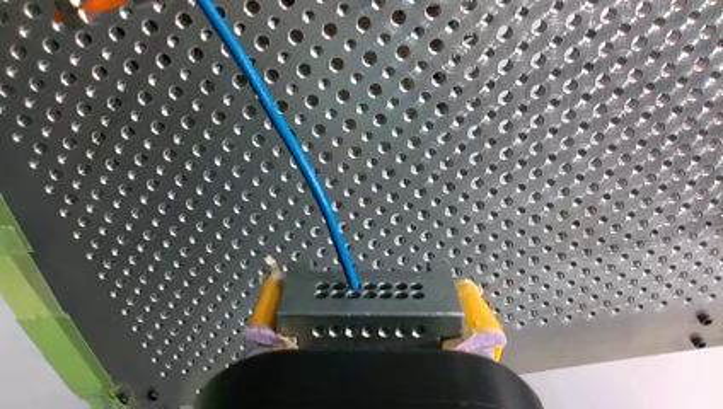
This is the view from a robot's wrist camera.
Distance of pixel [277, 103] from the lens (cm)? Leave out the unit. 32.7
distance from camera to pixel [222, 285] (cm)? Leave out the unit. 40.8
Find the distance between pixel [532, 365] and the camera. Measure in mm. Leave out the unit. 476
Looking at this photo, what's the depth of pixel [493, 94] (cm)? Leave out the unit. 32.2
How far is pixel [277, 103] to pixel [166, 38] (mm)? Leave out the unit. 72
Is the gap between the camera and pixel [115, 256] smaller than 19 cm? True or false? false
